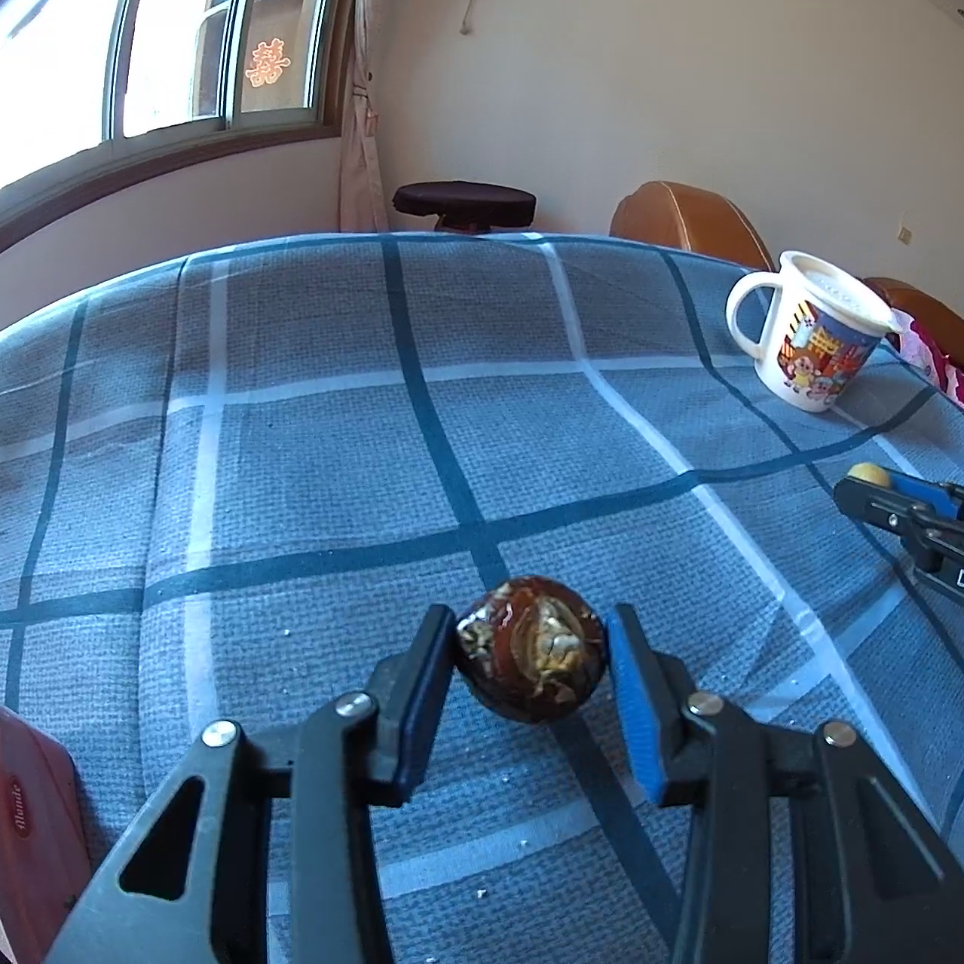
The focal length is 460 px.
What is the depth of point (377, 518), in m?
0.166
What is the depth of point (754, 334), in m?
0.319
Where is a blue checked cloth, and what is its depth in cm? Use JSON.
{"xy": [213, 478], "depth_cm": 15.7}
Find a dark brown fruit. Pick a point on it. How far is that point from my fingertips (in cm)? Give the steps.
Where the fingertips would meet: pixel (528, 620), depth ≈ 13.1 cm
Dark brown fruit: pixel (532, 642), depth ≈ 10.5 cm
Ahead = object depth - fingertip depth = 10.5 - 13.1 = -2.6 cm
Right of the fingertips ≈ 0.1 cm
Down from the fingertips ≈ -0.1 cm
Total distance = √(ahead² + right² + down²) = √((-2.6)² + 0.1² + (-0.1)²) = 2.6 cm
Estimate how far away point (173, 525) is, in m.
0.141
